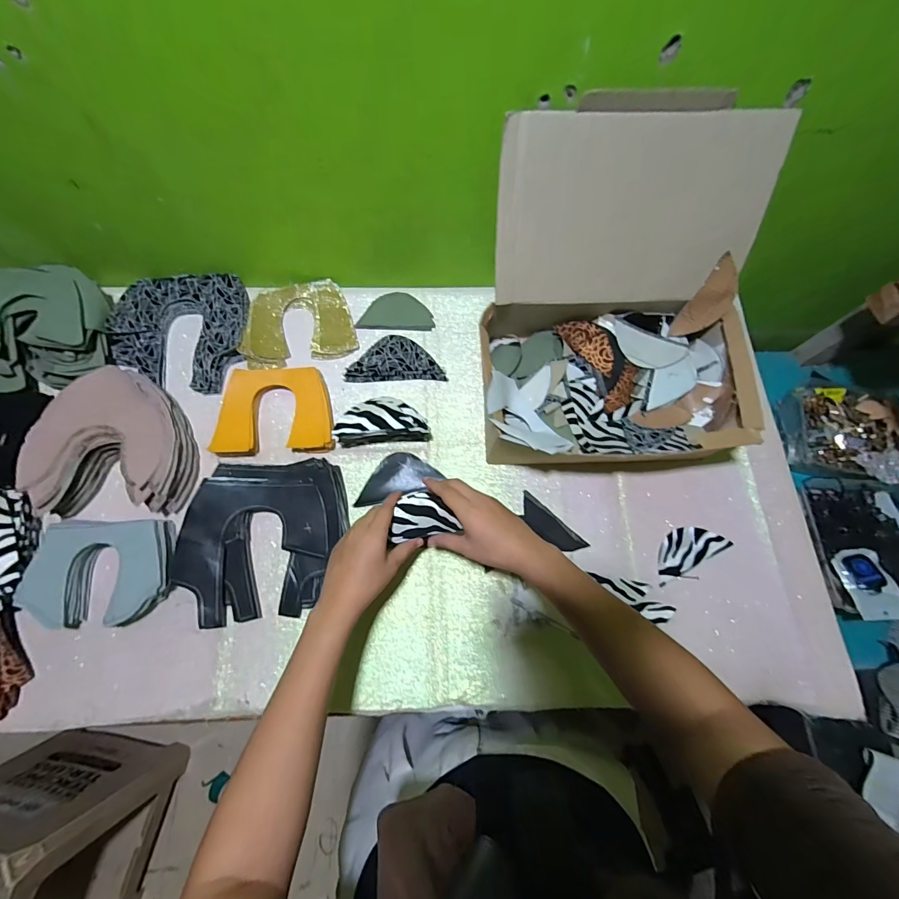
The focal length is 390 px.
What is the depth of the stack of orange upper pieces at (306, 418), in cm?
54.4
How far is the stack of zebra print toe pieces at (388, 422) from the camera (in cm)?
53.7
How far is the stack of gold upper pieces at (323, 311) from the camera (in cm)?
59.5
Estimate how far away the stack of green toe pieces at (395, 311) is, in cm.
61.7
